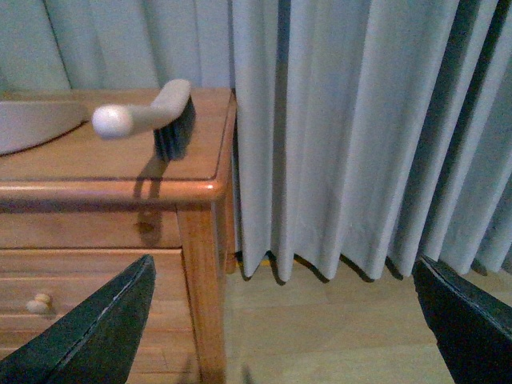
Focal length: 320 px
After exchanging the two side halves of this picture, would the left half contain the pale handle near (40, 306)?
no
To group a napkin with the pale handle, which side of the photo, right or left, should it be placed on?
left
